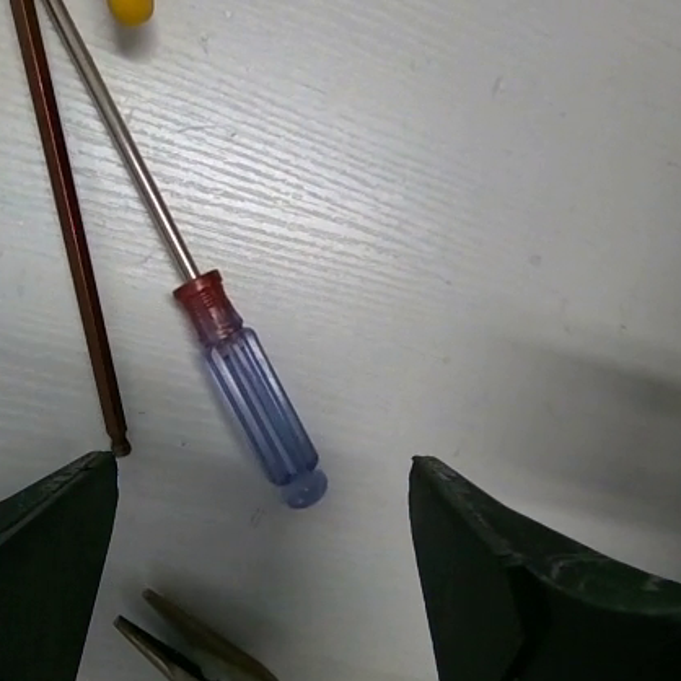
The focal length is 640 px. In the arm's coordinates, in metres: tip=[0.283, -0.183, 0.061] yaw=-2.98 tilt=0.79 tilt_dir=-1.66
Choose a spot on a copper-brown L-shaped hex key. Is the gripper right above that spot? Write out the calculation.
Copper-brown L-shaped hex key: at (28, 31)
Spot straight below the gripper: (228, 432)
Offset right in the image ≈ -0.052 m
Offset up in the image ≈ 0.109 m
Image right, in the arm's axes = (cos(yaw), sin(yaw)) = (cos(-2.98), sin(-2.98)) = (-0.987, -0.161)
Image up, in the arm's axes = (-sin(yaw), cos(yaw)) = (0.161, -0.987)
Move = offset right * image right + offset up * image up = -0.052 * (-0.987, -0.161) + 0.109 * (0.161, -0.987) = (0.069, -0.099) m
Goal = tip + move = (0.283, -0.183) + (0.069, -0.099) = (0.352, -0.282) m
Length of the move = sqrt(0.069^2 + (-0.099)^2) = 0.121 m
Lined up (within 0.02 m)? 0.121 >= 0.02, so no
